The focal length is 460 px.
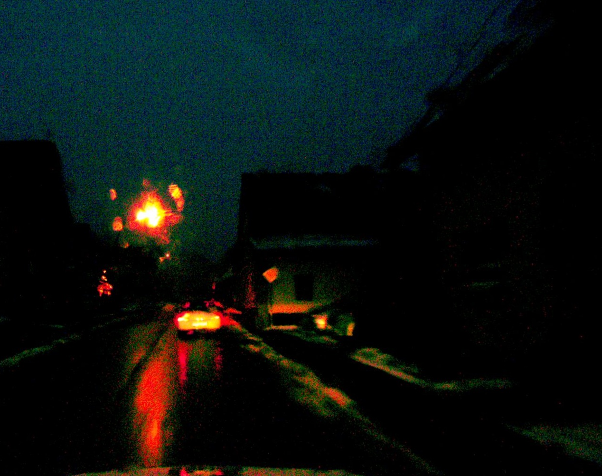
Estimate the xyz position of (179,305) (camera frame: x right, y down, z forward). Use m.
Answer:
(-4.21, 2.31, 15.52)

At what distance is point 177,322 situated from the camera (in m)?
15.4

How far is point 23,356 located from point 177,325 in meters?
6.25

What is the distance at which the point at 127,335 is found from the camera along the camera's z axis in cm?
1628

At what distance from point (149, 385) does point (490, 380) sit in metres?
5.12

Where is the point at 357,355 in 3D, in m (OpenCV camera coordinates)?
(1.18, 2.50, 10.16)

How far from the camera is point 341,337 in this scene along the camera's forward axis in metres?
14.5

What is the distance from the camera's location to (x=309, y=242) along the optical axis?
19.4 m

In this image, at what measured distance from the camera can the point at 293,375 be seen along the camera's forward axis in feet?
26.5

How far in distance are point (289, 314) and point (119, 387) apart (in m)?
12.4

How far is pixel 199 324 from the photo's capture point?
1546cm

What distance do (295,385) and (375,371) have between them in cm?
206

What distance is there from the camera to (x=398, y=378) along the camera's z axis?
7.78m

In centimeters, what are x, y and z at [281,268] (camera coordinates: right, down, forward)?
(-82, 124, 1933)

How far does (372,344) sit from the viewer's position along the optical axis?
10806mm

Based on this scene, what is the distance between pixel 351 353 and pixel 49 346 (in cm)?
825

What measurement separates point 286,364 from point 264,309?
33.4 ft

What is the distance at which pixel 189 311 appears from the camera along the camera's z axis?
15512mm
